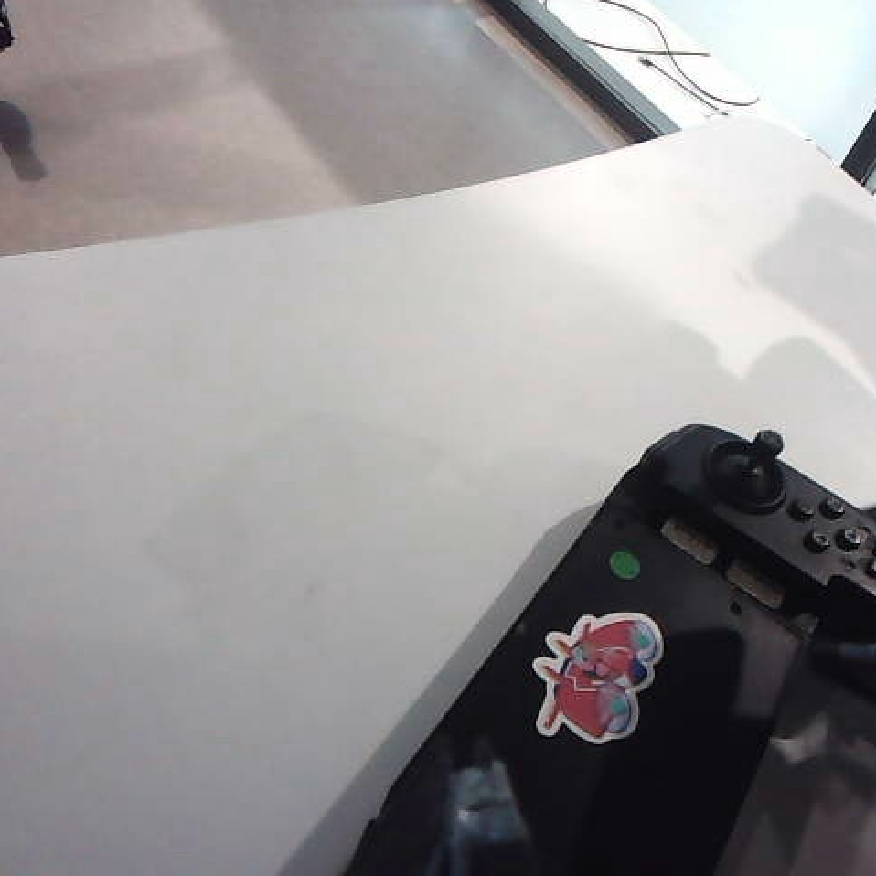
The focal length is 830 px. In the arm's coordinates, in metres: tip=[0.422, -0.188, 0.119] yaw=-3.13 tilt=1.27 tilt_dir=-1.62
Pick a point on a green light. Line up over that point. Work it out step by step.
Green light: at (626, 566)
Going straight down, the gripper lands: below the picture
Offset right in the picture ~ 0.062 m
Offset up in the picture ~ 0.121 m
Picture right, in the arm's axes = (cos(yaw), sin(yaw)) = (cos(-3.13), sin(-3.13)) = (-1.000, -0.012)
Picture up, in the arm's axes = (-sin(yaw), cos(yaw)) = (0.012, -1.000)
Move = offset right * picture right + offset up * picture up = 0.062 * (-1.000, -0.012) + 0.121 * (0.012, -1.000) = (-0.061, -0.122) m
Goal = tip + move = (0.422, -0.188) + (-0.061, -0.122) = (0.361, -0.310) m
Length of the move = sqrt((-0.061)**2 + (-0.122)**2) = 0.136 m
Lined up to begin with (within 0.02 m)? 0.136 >= 0.02, so no
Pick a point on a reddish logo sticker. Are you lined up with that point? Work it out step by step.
Reddish logo sticker: at (598, 670)
Going straight down, the gripper lands: below the picture
Offset right in the picture ~ 0.053 m
Offset up in the picture ~ 0.083 m
Picture right, in the arm's axes = (cos(yaw), sin(yaw)) = (cos(-3.13), sin(-3.13)) = (-1.000, -0.012)
Picture up, in the arm's axes = (-sin(yaw), cos(yaw)) = (0.012, -1.000)
Move = offset right * picture right + offset up * picture up = 0.053 * (-1.000, -0.012) + 0.083 * (0.012, -1.000) = (-0.052, -0.084) m
Goal = tip + move = (0.422, -0.188) + (-0.052, -0.084) = (0.370, -0.272) m
Length of the move = sqrt((-0.052)**2 + (-0.084)**2) = 0.099 m
Lined up (within 0.02 m)? 0.099 >= 0.02, so no
